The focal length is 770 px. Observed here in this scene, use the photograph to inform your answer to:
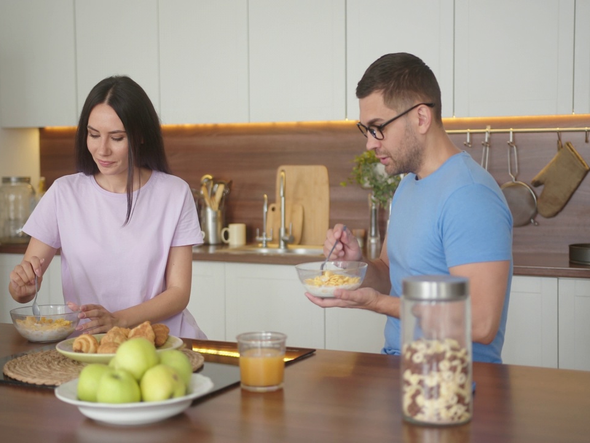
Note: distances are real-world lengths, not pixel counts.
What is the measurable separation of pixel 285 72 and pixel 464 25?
2.71ft

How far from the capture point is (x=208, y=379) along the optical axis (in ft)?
4.41

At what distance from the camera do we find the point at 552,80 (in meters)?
3.15

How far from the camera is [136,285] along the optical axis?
7.25ft

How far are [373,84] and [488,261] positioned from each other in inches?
21.0

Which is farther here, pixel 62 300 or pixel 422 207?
pixel 62 300

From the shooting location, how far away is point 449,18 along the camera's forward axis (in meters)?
3.26

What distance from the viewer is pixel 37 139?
4.47 meters

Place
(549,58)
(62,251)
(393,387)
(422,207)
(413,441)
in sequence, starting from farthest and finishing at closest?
(549,58) → (62,251) → (422,207) → (393,387) → (413,441)

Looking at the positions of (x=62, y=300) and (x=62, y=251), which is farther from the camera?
(x=62, y=300)

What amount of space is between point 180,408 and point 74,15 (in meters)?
3.17

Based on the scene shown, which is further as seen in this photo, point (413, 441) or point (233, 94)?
point (233, 94)

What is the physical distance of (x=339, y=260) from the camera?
208 centimetres

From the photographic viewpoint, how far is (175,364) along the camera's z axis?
1.28 meters

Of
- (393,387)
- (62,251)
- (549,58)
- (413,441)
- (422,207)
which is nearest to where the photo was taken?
(413,441)

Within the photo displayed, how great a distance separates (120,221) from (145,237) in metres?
0.09

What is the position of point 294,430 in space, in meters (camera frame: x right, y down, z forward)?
(0.00, 0.32, 1.18)

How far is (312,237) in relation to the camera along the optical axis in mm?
3872

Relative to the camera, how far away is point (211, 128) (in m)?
4.07

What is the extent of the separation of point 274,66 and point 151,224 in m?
1.55

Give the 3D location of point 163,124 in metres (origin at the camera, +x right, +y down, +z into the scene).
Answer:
(-0.67, -0.50, 3.95)

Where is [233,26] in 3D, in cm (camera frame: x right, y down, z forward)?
(-29, -92, 363)

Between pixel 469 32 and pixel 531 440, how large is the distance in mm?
2415
